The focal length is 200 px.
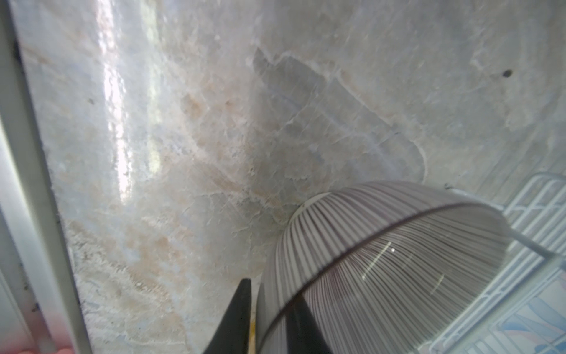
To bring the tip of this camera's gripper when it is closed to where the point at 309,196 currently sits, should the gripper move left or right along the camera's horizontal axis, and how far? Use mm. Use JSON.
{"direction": "right", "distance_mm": 26}

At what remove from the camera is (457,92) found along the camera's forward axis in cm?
11.1

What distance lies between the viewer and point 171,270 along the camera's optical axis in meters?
0.117

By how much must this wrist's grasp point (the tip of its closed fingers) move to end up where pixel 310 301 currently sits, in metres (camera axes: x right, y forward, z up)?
(0.028, 0.033, -0.024)

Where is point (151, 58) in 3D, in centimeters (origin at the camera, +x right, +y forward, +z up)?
(-4.1, 7.0, 3.9)

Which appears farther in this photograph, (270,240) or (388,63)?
(270,240)

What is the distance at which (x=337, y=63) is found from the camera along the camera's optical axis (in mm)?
87

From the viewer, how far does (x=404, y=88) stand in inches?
3.96

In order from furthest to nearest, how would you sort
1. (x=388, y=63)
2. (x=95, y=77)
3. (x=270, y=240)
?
(x=270, y=240) → (x=388, y=63) → (x=95, y=77)

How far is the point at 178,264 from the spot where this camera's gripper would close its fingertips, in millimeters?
56

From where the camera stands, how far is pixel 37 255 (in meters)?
0.093

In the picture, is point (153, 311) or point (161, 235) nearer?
point (161, 235)

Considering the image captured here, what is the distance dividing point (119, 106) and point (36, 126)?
0.095 feet

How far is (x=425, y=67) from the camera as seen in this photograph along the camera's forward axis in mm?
99

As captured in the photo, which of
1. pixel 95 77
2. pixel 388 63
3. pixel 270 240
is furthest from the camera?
pixel 270 240

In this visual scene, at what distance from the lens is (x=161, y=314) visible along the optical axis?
0.133 metres

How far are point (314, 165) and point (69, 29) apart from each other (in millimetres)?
105

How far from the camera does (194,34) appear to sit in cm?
7.0

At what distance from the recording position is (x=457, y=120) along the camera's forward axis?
0.121 meters

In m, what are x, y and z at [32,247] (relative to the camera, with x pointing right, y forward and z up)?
(-0.108, 0.090, -0.030)

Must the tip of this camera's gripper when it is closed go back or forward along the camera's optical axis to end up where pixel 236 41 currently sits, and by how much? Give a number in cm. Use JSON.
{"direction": "back", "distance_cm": 2.0}

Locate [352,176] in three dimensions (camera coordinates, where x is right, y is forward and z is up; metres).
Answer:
(0.051, 0.119, 0.000)

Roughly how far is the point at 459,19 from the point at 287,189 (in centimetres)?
11.0

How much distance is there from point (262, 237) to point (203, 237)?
0.035 m

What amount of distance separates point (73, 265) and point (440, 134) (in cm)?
21.6

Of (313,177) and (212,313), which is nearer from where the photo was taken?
(313,177)

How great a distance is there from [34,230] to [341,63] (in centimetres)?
15.2
